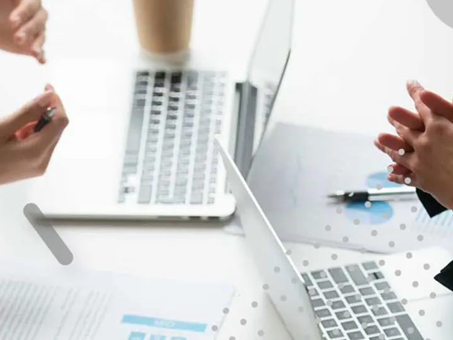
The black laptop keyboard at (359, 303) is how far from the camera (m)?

I'd say 1.31 metres.

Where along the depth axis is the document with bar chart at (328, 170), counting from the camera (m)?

Its depth is about 1.46 metres.

